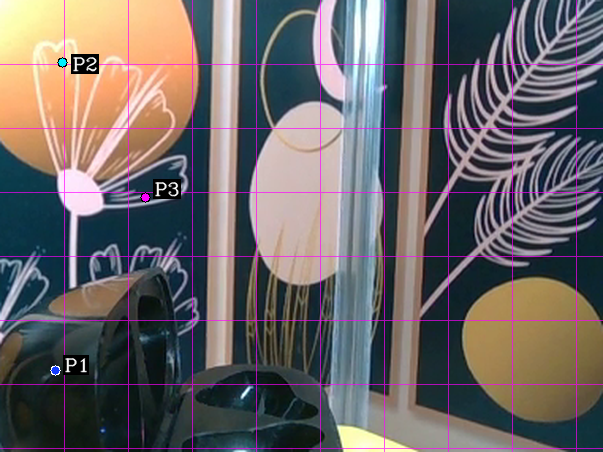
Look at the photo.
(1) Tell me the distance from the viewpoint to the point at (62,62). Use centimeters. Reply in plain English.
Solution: The point at (62,62) is at a depth of 57.0 centimetres.
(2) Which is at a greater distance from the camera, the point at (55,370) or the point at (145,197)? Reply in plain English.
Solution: In this photo, of the point at (55,370) and the point at (145,197), the more distant one is the point at (145,197).
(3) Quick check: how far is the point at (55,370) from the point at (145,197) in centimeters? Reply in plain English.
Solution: The distance of the point at (55,370) from the point at (145,197) is about 61.6 centimetres.
